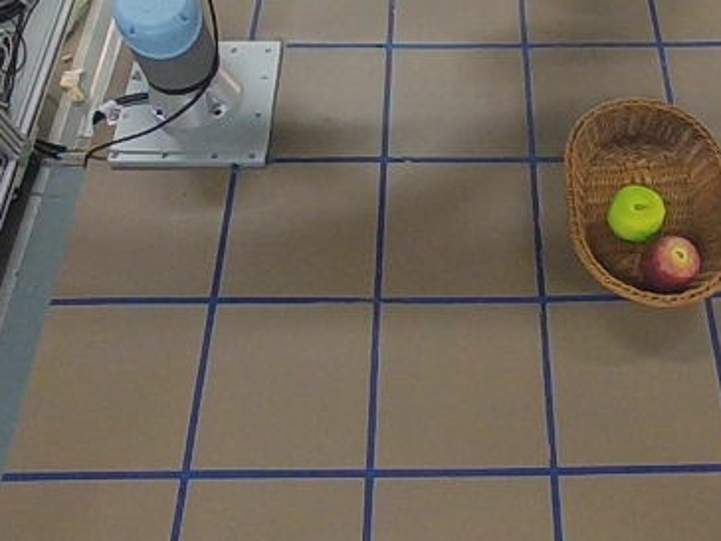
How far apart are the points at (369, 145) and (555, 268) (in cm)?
36.3
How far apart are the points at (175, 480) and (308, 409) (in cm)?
18.6
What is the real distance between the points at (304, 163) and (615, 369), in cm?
57.6
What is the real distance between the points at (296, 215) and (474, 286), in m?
0.299
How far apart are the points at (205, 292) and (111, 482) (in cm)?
27.2
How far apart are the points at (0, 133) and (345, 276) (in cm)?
135.9
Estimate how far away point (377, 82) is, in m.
1.261
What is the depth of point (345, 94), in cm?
125.3
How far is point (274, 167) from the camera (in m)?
1.177
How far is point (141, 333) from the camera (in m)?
1.039
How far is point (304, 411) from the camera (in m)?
0.985
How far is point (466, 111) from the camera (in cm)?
122.5
